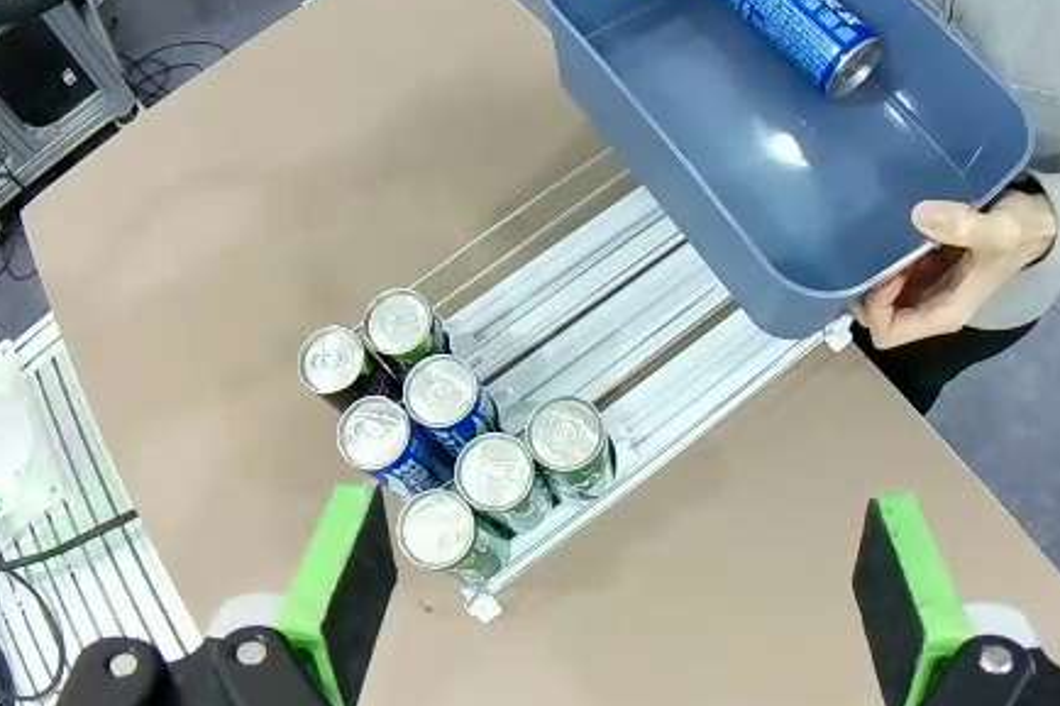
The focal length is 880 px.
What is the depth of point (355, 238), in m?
0.802
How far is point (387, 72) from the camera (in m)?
0.883
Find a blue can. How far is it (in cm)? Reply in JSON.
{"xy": [450, 404], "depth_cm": 57.8}
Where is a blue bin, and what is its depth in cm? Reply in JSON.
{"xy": [792, 184], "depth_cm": 56.3}
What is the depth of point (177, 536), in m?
0.686
